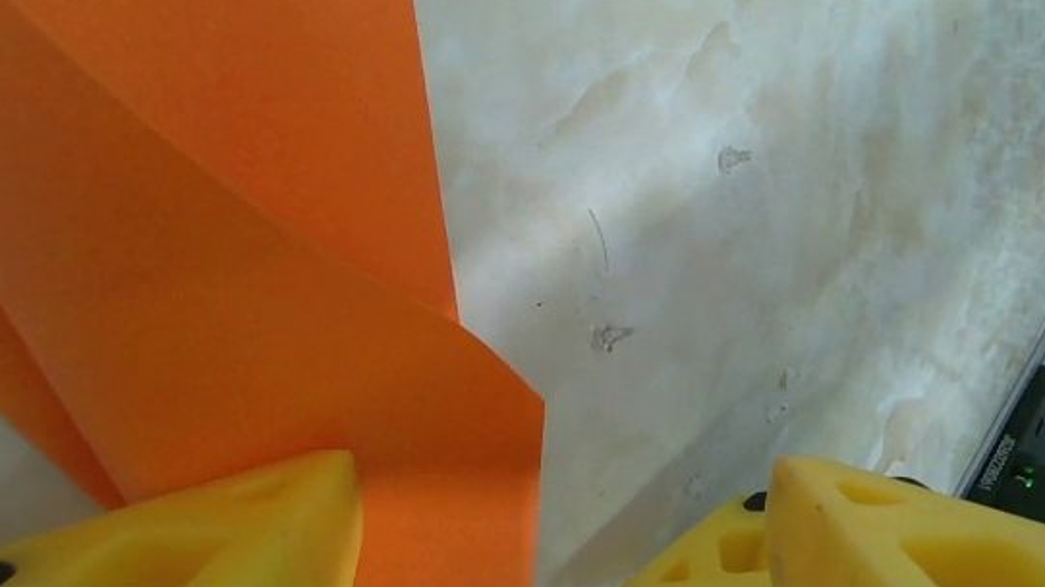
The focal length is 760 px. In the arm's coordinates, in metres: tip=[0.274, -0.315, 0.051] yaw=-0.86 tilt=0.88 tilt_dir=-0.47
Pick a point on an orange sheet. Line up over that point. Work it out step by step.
Orange sheet: at (209, 327)
Spot straight below the gripper: (457, 440)
Gap right in the picture ≈ -0.030 m
Gap up in the picture ≈ 0.022 m
Picture right, in the arm's axes = (cos(yaw), sin(yaw)) = (cos(-0.86), sin(-0.86)) = (0.652, -0.758)
Picture up, in the arm's axes = (-sin(yaw), cos(yaw)) = (0.758, 0.652)
Move = gap right · picture right + gap up · picture up = -0.030 · (0.652, -0.758) + 0.022 · (0.758, 0.652) = (-0.003, 0.037) m
New position = tip + move = (0.274, -0.315) + (-0.003, 0.037) = (0.271, -0.278) m
Length of the move = √((-0.003)² + 0.037²) = 0.037 m
Lined up before the move (within 0.02 m)? 0.037 ≥ 0.02, so no
